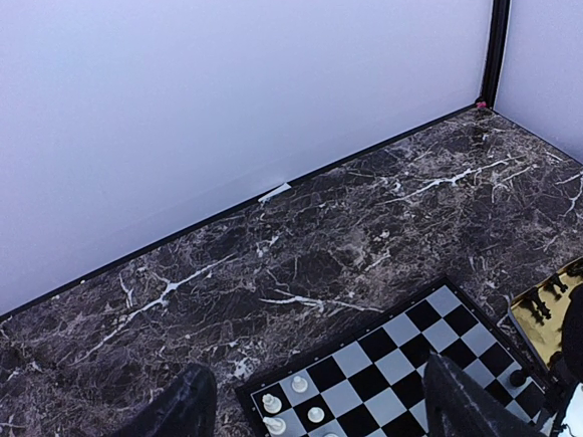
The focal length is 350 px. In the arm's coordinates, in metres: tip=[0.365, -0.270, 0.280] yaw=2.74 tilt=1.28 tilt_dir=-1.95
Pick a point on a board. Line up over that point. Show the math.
Board: pixel (364, 377)
Spot straight below the gripper: below the picture
Gap right in the picture: about 0.030 m
Gap up in the picture: about 0.087 m
Picture right, in the arm's axes = (cos(yaw), sin(yaw)) = (cos(2.74), sin(2.74)) = (-0.920, 0.391)
Picture up, in the arm's axes = (-sin(yaw), cos(yaw)) = (-0.391, -0.920)
Move = gap right * picture right + gap up * picture up = 0.030 * (-0.920, 0.391) + 0.087 * (-0.391, -0.920) = (-0.062, -0.068) m
Goal = tip + move = (0.365, -0.270) + (-0.062, -0.068) = (0.303, -0.338) m
Distance to move = sqrt((-0.062)^2 + (-0.068)^2) = 0.092 m
Lined up to begin with (within 0.02 m)? 0.092 >= 0.02, so no
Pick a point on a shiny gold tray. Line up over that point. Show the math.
Shiny gold tray: pixel (540, 331)
Spot straight below the gripper: below the picture
Gap right in the picture: about 0.253 m
Gap up in the picture: about 0.113 m
Picture right, in the arm's axes = (cos(yaw), sin(yaw)) = (cos(2.74), sin(2.74)) = (-0.920, 0.391)
Picture up, in the arm's axes = (-sin(yaw), cos(yaw)) = (-0.391, -0.920)
Move = gap right * picture right + gap up * picture up = 0.253 * (-0.920, 0.391) + 0.113 * (-0.391, -0.920) = (-0.277, -0.005) m
Goal = tip + move = (0.365, -0.270) + (-0.277, -0.005) = (0.088, -0.275) m
Distance to move = sqrt((-0.277)^2 + (-0.005)^2) = 0.277 m
Lined up to begin with (within 0.02 m)? 0.277 >= 0.02, so no
